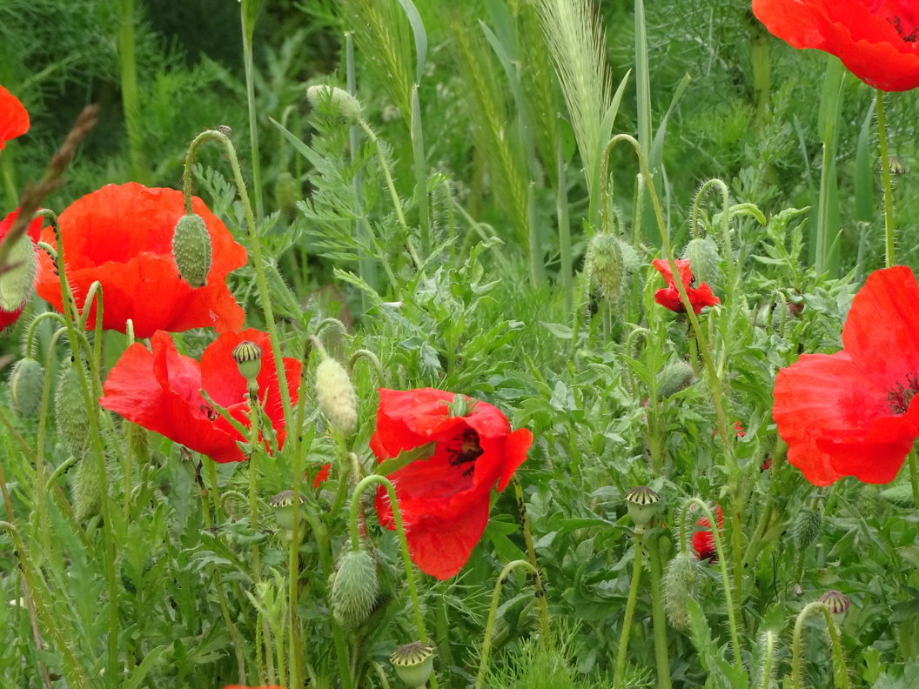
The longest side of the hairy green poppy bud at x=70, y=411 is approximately 0.024 m.
